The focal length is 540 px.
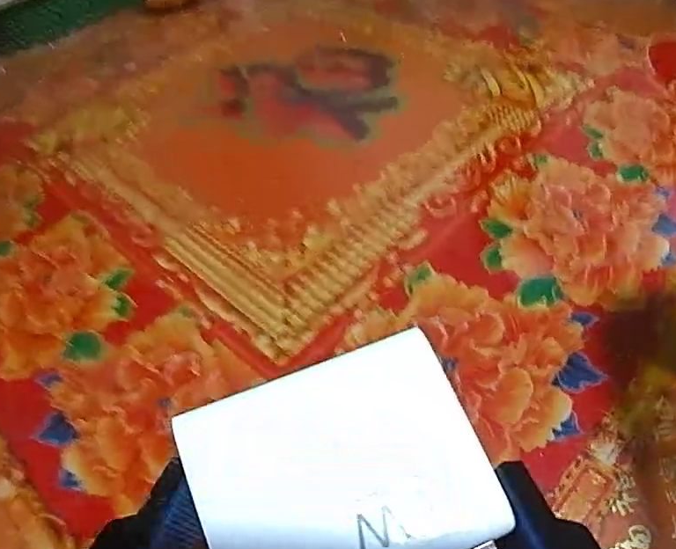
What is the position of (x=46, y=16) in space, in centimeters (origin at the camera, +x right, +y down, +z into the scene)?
(-30.2, -27.7, 46.0)

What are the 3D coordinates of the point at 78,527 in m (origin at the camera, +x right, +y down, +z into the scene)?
(-0.090, 0.084, 0.156)

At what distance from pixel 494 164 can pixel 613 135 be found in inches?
3.23

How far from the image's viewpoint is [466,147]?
0.268 meters

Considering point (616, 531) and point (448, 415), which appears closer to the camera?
point (448, 415)

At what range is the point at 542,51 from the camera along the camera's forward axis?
13.44 inches

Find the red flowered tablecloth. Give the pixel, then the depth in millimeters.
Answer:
(292, 169), 267 millimeters

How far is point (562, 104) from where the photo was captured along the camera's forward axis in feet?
0.963

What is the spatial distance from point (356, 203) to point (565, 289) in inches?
3.93

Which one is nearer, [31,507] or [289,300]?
[31,507]

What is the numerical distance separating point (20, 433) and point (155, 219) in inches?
4.71

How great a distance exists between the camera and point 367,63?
338 millimetres

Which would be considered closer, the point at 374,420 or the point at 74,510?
the point at 374,420

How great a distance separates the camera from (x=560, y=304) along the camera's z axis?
0.198 meters

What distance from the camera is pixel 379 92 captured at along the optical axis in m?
0.311

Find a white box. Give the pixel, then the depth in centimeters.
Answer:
(335,467), 9.8 centimeters

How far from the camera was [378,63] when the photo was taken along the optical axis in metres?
0.337

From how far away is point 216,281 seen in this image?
0.731ft

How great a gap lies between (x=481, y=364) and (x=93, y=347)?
153 mm
